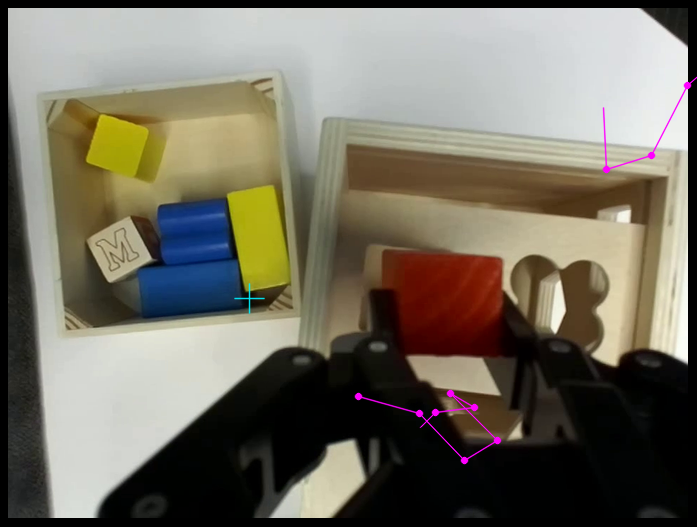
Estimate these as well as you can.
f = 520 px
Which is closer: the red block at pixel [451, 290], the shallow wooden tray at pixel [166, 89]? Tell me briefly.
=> The red block.
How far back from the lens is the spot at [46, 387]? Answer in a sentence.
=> I'd estimate 0.339 meters.
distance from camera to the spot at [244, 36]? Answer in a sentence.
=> The camera is 0.335 meters from the spot at [244, 36].
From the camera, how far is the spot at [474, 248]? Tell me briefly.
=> Approximately 0.211 meters.
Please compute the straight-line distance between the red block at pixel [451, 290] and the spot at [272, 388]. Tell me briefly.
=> Somewhere around 0.065 meters.
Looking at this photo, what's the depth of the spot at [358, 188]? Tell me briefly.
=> Around 0.269 meters.
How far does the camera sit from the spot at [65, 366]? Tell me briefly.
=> Depth: 0.338 meters.
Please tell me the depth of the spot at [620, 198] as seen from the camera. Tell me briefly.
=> About 0.227 meters from the camera.
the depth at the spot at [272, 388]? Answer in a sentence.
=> Its depth is about 0.108 meters.
